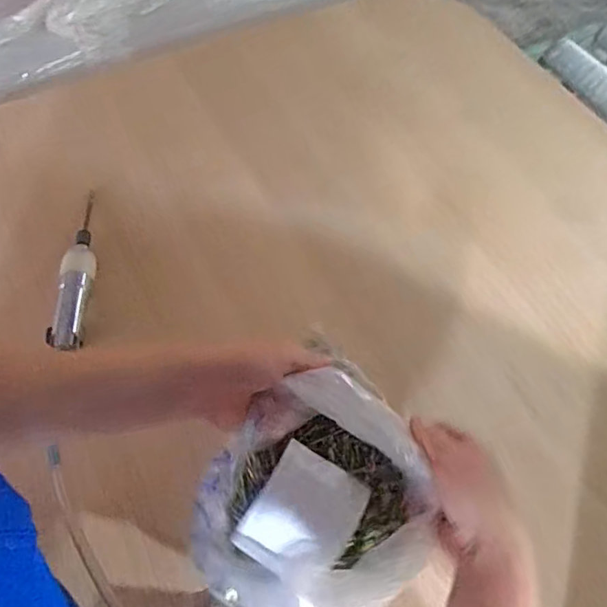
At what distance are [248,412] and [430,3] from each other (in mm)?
862

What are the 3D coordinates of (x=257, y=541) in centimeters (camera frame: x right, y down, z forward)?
(-3.9, 19.1, 44.1)

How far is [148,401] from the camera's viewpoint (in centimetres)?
41.2

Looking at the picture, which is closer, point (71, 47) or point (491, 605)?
point (491, 605)

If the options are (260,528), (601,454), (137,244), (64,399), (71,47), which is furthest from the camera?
(71,47)

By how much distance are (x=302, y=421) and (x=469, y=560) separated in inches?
5.91

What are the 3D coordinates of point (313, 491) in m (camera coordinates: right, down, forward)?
(0.006, 0.151, 0.445)

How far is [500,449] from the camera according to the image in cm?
62.9

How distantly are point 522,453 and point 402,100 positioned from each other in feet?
1.90

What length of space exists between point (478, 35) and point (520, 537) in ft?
2.86

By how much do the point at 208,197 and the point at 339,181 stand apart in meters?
0.20

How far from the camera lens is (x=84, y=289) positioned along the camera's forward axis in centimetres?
60.9

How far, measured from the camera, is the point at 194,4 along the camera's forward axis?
40.12 inches

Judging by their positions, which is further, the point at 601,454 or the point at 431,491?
the point at 601,454

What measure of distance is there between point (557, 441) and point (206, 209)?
518mm

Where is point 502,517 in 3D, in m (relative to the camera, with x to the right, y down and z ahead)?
(0.133, 0.144, 0.389)

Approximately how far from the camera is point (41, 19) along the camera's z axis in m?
0.88

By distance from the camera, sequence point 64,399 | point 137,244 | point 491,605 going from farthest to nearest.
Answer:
point 137,244 → point 64,399 → point 491,605

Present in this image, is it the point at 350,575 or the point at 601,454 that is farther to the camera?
the point at 601,454

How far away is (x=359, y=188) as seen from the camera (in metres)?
0.78

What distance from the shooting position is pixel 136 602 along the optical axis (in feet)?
1.68

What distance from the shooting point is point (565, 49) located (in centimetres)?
107.5

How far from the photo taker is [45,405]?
388 mm
